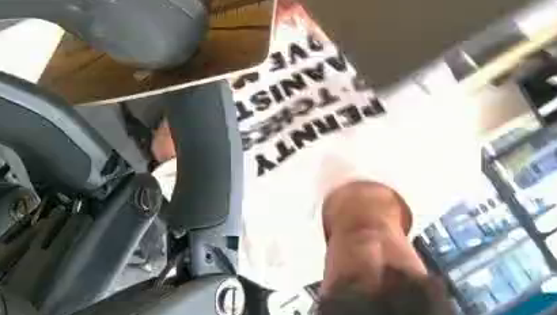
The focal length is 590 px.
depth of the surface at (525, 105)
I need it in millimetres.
2936

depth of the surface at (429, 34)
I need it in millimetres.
355

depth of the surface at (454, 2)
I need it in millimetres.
362

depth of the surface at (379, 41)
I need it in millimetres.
357

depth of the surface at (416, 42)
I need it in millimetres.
354

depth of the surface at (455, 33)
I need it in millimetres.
353

